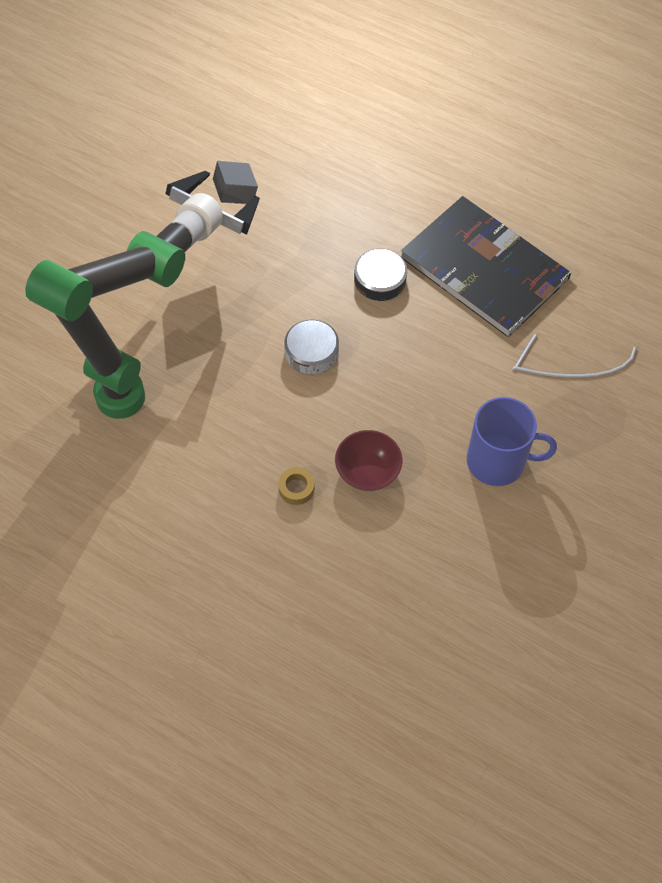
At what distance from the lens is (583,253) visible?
6.566 feet

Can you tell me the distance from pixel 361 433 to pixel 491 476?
203 millimetres

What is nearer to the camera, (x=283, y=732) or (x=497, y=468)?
(x=283, y=732)

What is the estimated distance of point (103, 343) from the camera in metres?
1.671

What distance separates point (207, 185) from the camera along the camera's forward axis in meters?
2.064

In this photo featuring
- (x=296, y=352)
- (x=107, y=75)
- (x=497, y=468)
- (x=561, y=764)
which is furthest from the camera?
(x=107, y=75)

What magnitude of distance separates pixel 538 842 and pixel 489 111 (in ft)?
4.117

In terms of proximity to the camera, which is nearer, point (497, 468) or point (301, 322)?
point (497, 468)

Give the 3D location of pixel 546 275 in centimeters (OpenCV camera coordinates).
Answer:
(34.9, -26.9, 195.6)

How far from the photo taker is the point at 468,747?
1611 millimetres

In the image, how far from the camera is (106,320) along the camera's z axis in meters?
1.932

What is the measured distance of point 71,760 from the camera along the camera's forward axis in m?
1.600

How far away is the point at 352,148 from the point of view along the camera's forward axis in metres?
2.106

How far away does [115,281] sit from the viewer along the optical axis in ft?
5.223

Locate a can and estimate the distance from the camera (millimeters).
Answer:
(311, 347), 1869 millimeters

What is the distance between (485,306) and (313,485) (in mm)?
421

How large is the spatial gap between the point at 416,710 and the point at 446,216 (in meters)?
0.835

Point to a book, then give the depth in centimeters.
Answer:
[485, 266], 196.4 centimeters

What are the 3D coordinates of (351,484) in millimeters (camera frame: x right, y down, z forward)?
(30, 62, 1760)
